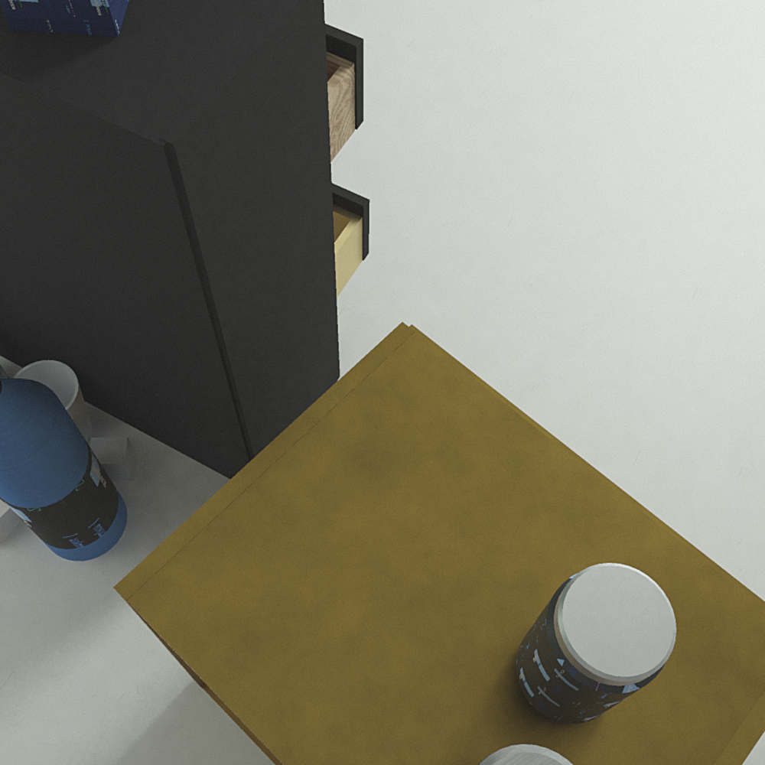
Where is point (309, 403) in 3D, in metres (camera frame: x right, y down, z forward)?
(-0.079, 0.023, 0.981)

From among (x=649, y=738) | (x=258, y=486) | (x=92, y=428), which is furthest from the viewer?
(x=92, y=428)

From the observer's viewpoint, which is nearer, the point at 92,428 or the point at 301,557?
the point at 301,557

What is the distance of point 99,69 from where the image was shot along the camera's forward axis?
53.5cm

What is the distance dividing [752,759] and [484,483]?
45.5 centimetres

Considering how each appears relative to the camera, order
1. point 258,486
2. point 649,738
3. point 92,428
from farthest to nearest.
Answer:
point 92,428
point 258,486
point 649,738

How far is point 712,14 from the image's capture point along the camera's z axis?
4.424ft

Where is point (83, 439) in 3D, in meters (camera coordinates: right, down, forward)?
(-0.270, 0.052, 0.823)

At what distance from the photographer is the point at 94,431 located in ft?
3.303

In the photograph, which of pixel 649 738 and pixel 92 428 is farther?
pixel 92 428

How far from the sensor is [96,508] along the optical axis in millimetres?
868

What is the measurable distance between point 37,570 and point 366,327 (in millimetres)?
447

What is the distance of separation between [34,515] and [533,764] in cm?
54.3

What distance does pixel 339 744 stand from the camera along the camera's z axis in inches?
21.90

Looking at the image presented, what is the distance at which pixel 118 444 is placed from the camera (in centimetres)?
95.0

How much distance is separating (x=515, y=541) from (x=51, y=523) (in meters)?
0.451

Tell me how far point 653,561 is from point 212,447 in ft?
1.551

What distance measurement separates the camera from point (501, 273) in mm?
1119

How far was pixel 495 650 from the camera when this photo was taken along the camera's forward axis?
1.919 feet

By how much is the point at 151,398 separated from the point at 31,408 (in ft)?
0.576

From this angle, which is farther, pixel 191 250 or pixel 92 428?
pixel 92 428

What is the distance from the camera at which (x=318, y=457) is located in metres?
0.646

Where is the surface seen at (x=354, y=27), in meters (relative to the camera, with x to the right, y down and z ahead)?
(-0.040, -0.515, 1.320)
